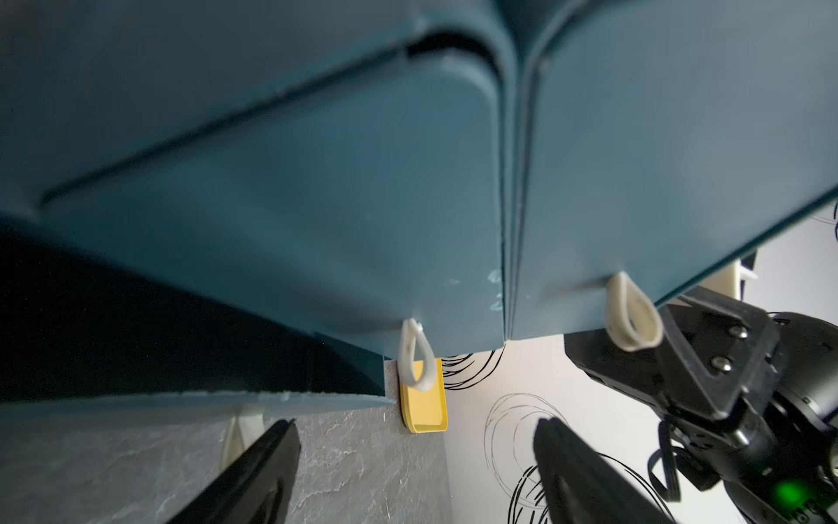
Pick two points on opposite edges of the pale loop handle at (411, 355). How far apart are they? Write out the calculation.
Physical size ≈ 1.3 cm
Edges: (398, 355), (433, 355)
Size in the image = 433 - 398 = 35 px
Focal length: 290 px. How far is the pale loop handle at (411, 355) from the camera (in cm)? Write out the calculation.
Distance from the camera = focal length * physical size / size in the image = 290 * 1.3 / 35 = 10.8 cm
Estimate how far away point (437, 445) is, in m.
0.559
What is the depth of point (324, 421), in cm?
23.6
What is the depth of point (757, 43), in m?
0.036
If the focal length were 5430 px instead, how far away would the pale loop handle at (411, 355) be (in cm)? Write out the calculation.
Distance from the camera = focal length * physical size / size in the image = 5430 * 1.3 / 35 = 201.7 cm
